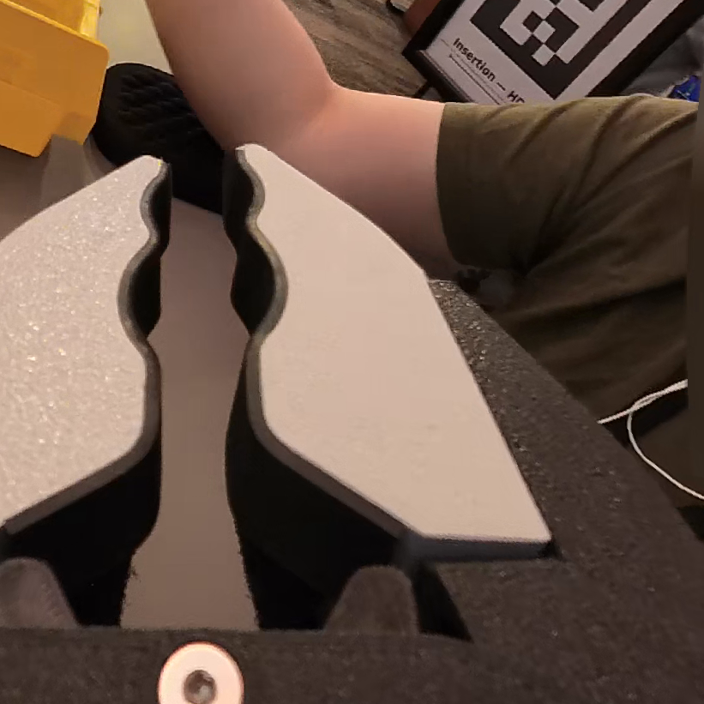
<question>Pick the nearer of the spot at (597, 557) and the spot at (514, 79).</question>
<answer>spot at (597, 557)</answer>
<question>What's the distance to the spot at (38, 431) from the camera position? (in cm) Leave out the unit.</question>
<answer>7.1</answer>
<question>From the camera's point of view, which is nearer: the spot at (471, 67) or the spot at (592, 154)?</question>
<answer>spot at (592, 154)</answer>
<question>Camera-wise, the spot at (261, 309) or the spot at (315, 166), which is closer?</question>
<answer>spot at (261, 309)</answer>
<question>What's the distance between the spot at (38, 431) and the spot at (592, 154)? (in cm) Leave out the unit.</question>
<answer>44.5</answer>
